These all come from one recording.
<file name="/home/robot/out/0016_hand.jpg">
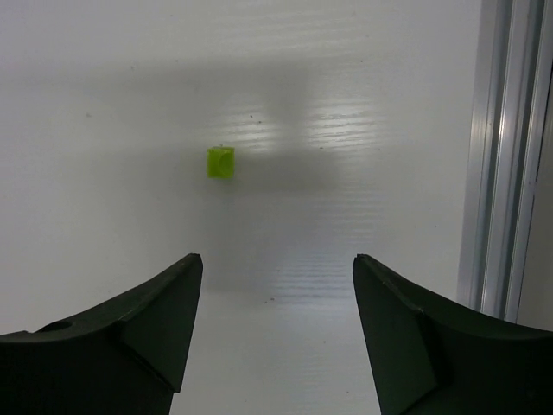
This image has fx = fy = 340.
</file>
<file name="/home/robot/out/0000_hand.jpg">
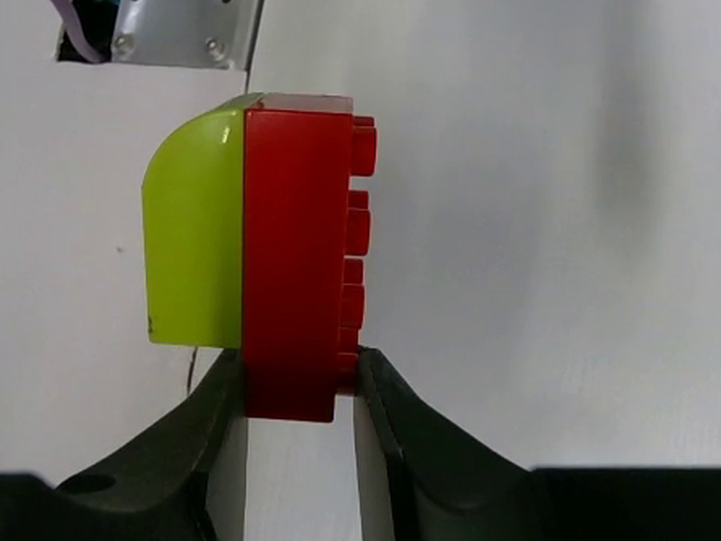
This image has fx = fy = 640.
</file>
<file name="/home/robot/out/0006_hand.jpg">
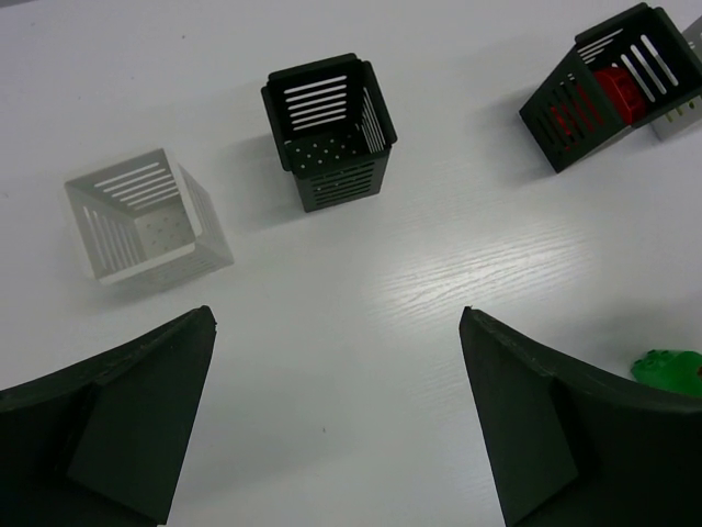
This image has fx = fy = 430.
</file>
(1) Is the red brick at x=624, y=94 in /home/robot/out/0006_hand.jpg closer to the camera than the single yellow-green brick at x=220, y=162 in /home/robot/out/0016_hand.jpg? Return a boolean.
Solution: False
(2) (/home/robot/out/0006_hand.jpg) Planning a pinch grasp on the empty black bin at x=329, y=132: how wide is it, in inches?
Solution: 3.3in
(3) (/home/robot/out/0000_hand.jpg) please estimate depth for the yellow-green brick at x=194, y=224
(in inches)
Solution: 4.7in
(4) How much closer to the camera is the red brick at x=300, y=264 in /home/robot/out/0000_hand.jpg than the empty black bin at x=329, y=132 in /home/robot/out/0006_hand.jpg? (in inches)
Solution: 11.8in
